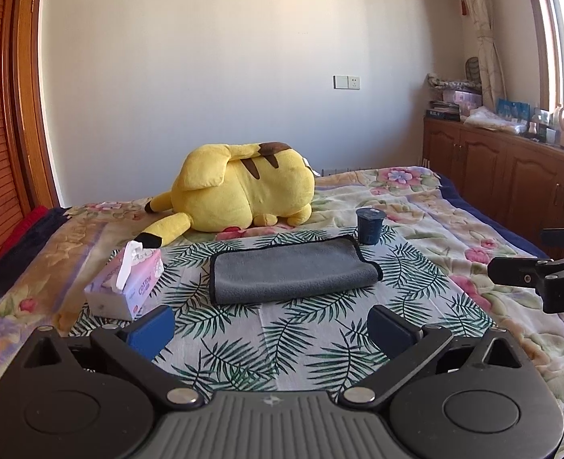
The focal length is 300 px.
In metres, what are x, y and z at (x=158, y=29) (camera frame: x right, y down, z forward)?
(-0.706, -1.171, 1.340)

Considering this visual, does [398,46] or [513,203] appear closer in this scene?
[513,203]

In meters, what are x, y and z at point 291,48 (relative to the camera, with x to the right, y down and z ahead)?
(0.060, -1.066, 1.537)

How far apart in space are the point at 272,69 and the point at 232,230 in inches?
48.91

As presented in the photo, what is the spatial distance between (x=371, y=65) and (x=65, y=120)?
1.97 meters

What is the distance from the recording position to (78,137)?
149.9cm

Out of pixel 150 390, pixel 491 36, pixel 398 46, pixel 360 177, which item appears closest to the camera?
pixel 150 390

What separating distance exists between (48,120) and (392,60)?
227.1 cm

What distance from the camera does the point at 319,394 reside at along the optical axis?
0.198 feet

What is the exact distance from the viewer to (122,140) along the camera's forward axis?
5.186 feet

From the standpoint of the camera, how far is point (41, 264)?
546mm

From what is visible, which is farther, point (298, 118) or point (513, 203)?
point (298, 118)

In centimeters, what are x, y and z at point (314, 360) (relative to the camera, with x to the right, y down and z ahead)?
(4.3, 16.9, 36.0)

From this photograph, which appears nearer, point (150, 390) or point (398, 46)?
point (150, 390)

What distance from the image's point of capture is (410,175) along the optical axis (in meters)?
1.11

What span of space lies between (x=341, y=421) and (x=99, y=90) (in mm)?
1963

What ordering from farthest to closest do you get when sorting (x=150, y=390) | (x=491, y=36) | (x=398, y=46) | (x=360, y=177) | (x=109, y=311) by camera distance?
1. (x=398, y=46)
2. (x=491, y=36)
3. (x=360, y=177)
4. (x=109, y=311)
5. (x=150, y=390)

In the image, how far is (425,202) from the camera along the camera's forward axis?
3.081ft

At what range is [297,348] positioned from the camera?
0.38 m

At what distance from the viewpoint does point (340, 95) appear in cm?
170.0

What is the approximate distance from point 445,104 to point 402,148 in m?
0.45

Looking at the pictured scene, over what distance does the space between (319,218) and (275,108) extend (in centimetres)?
109.3

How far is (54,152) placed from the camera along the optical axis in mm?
1492
